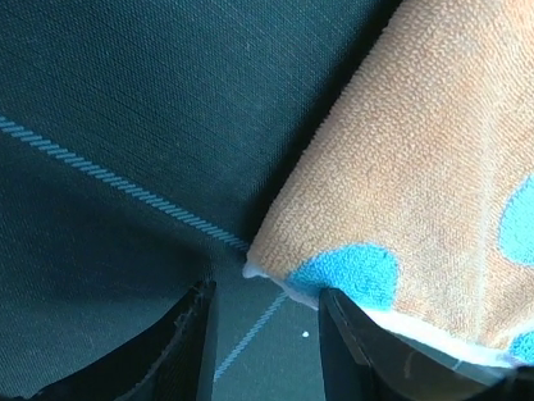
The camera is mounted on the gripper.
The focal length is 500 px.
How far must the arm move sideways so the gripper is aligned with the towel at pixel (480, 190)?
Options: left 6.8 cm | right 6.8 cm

right 6.8 cm

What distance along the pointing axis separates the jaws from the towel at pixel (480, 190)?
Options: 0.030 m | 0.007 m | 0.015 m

0.030 m

